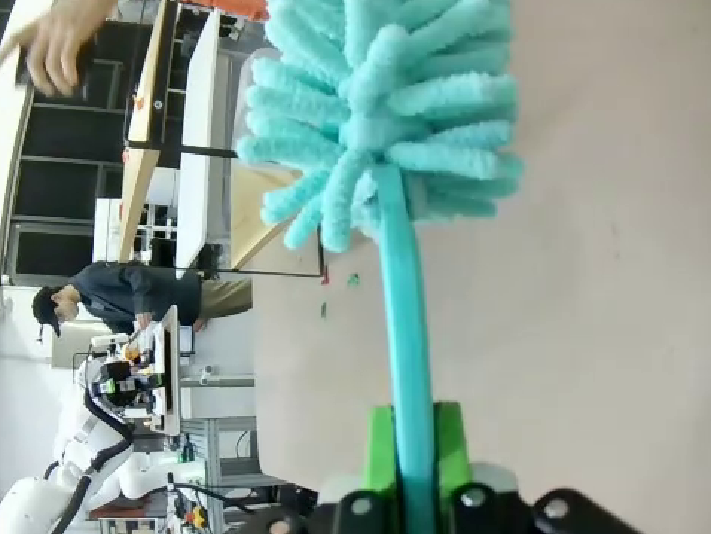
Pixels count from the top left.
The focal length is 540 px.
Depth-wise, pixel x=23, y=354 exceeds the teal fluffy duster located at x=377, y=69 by 4779 millimetres.
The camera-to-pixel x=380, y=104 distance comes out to 126 millimetres.
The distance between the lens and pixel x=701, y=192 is 332 millimetres.
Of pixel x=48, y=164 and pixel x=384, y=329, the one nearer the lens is pixel x=384, y=329.
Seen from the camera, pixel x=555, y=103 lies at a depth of 467 millimetres.
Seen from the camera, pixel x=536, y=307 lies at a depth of 482 millimetres.
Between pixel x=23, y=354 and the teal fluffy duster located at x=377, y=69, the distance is 6030 millimetres.
